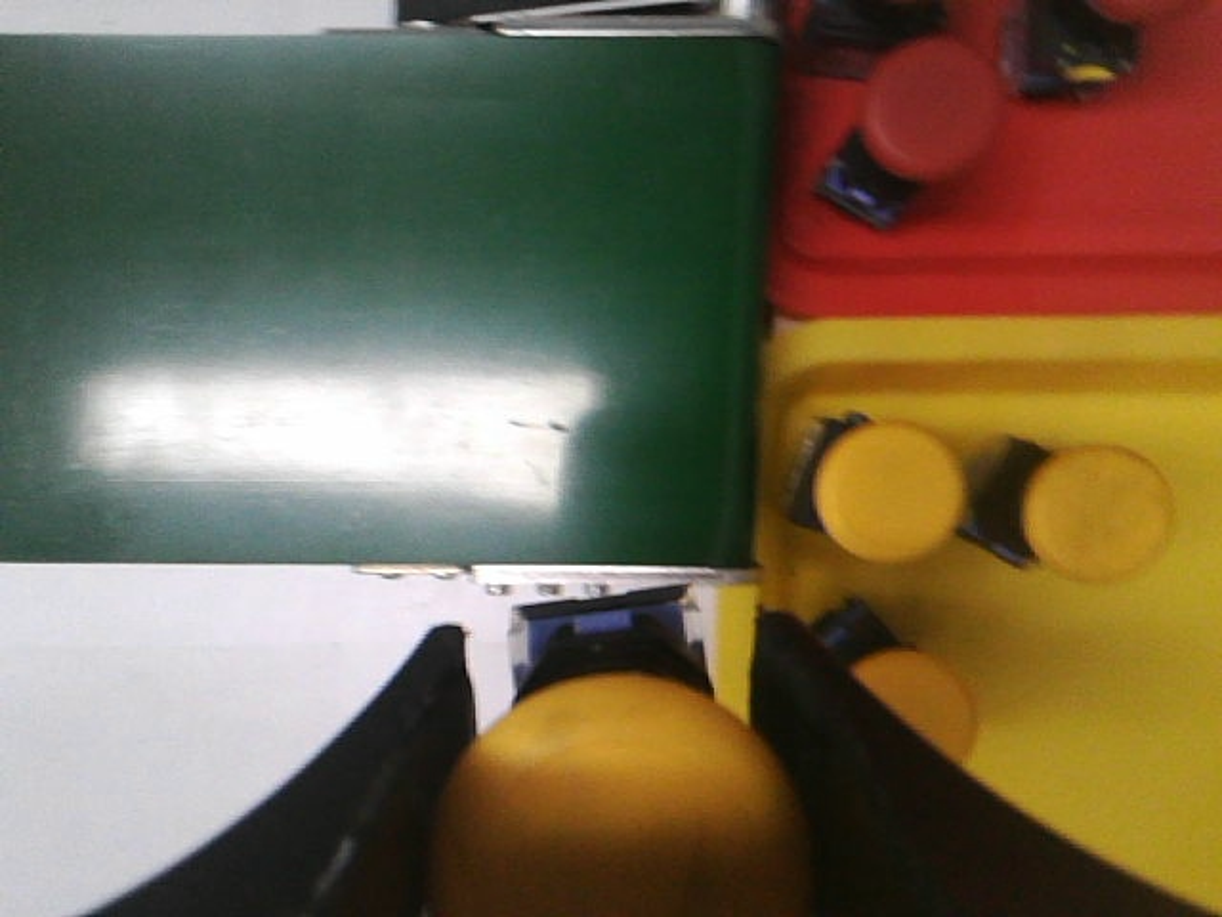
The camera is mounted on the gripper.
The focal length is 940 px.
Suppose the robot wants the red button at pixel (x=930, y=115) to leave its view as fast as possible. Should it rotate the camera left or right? left
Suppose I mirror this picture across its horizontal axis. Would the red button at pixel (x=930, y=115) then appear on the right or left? right
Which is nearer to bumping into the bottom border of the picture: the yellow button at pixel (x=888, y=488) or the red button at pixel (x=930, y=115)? the yellow button
